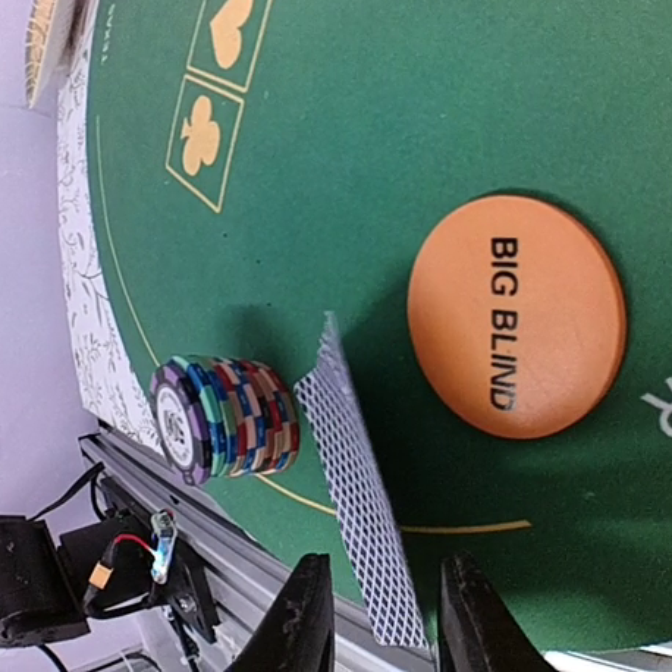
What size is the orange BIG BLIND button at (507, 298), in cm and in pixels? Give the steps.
True size ≈ 4.7 cm
Edge pixels: (462, 207), (570, 423)
Apparent size = √((570 - 462)² + (423 - 207)²) = 241 px
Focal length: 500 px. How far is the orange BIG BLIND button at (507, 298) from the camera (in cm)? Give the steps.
Distance from the camera = focal length · true size / apparent size = 500 · 4.7 / 241 = 9.8 cm
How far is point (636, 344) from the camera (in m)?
0.081
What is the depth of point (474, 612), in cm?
6.9
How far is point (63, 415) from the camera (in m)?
0.464
